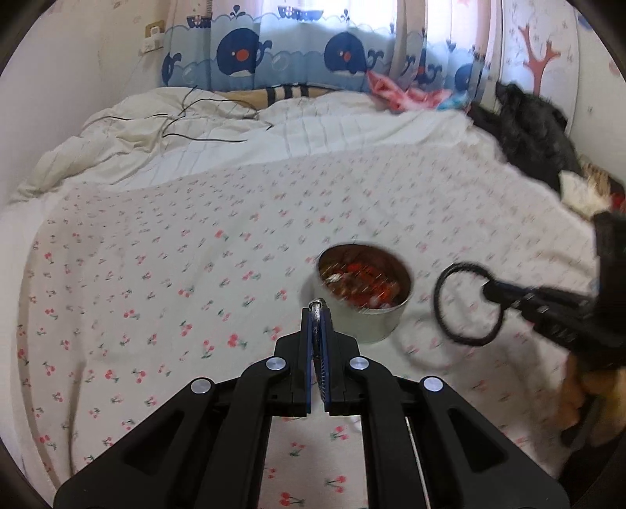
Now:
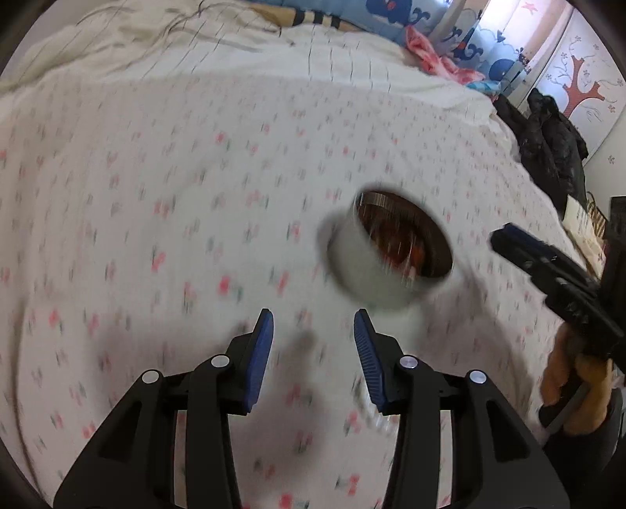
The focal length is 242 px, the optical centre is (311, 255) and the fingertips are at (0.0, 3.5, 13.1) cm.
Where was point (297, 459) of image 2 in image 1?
[292, 462]
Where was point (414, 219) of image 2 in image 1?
[380, 262]
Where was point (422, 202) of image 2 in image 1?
[395, 244]
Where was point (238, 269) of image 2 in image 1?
[242, 328]
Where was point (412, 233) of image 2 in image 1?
[382, 274]
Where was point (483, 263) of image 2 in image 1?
[462, 280]
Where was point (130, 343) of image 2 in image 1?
[169, 387]
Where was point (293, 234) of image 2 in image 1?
[281, 296]
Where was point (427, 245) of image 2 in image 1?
[400, 280]
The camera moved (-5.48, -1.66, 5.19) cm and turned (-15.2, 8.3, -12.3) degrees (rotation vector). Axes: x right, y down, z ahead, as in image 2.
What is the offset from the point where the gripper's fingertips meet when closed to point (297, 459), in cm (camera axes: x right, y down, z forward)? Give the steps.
Same point in image 1: (292, 462)
Lens distortion: noticeable, but triangulation still works here
With the camera's turn undone = (292, 462) rotated by (15.2, -8.3, 12.3) degrees = (230, 364)
Parallax in y = 364 - 459 = -95 px
Pixels from centre = 364 - 255 = 109 px
Depth = (focal length * move down - pixels from centre * move ahead) / parallax = (242 * (-1.66) - 109 * 5.19) / (-95) = (-401.72 - 565.71) / (-95) = -967.43 / (-95) = 10.2 cm
Right of the camera ~ -0.8 cm
Down from the camera ~ 11.7 cm
From the fingertips = (right, down, depth) - fingertips = (-0.8, 11.7, 10.2) - (0.0, 3.5, 13.1) = (-0.8, 8.2, -2.9) cm
If I closed now, would that point be between the fingertips? no
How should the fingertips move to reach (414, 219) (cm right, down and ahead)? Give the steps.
Same point in image 1: (380, 262)
Lens distortion: too large to triangulate
Depth ~ 21.5 cm
Right of the camera ~ 9.8 cm
Down from the camera ~ -3.4 cm
From the fingertips = (right, down, depth) - fingertips = (9.8, -3.4, 21.5) - (0.0, 3.5, 13.1) = (9.8, -6.9, 8.4) cm
If I closed now, would that point be between the fingertips? no
